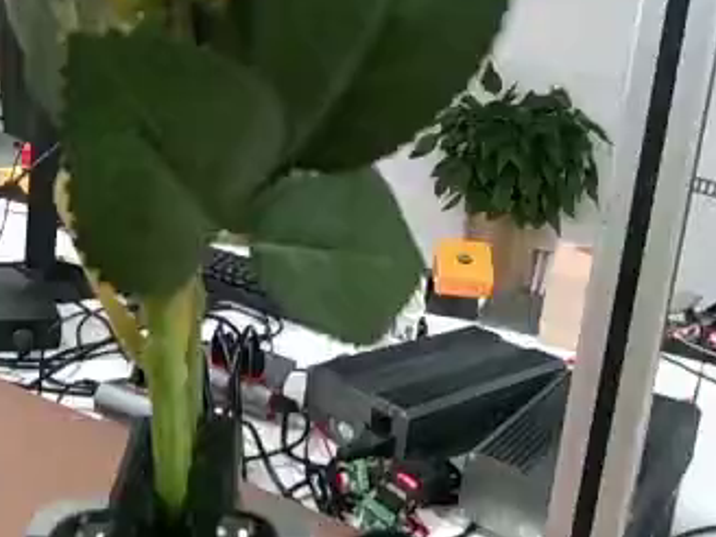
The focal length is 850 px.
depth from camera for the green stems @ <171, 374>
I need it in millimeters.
124
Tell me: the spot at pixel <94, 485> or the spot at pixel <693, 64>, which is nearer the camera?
spot at pixel <693, 64>
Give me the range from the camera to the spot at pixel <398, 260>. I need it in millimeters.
132
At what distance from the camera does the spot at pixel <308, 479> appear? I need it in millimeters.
678
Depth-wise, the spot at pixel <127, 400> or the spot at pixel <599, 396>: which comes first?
spot at pixel <599, 396>
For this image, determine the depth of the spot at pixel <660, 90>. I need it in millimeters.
438
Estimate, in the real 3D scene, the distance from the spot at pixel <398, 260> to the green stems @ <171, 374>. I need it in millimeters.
38
